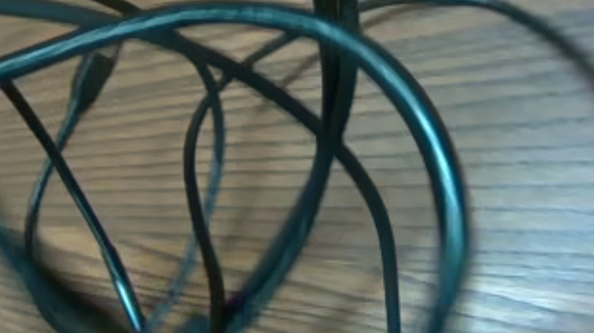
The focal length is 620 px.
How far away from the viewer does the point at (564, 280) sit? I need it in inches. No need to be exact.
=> 9 inches
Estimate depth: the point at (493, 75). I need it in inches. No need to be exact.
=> 11 inches
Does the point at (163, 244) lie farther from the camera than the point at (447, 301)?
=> yes
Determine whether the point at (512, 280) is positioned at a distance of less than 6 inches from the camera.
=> no
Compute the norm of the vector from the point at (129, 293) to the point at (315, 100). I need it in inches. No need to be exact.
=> 5 inches
